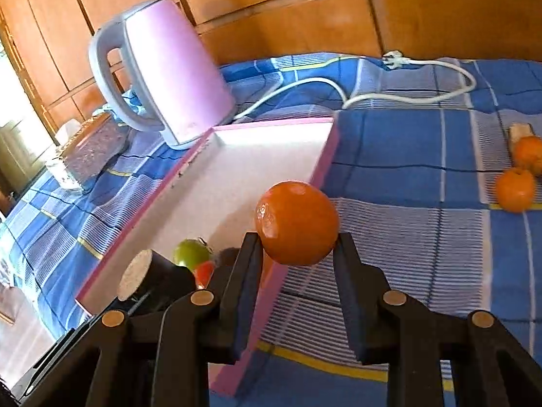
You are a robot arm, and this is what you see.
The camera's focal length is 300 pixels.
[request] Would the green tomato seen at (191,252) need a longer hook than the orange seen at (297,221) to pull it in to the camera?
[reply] Yes.
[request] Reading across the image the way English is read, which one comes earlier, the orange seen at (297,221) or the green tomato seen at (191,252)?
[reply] The green tomato.
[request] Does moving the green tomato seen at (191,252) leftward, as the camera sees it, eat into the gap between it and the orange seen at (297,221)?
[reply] No.
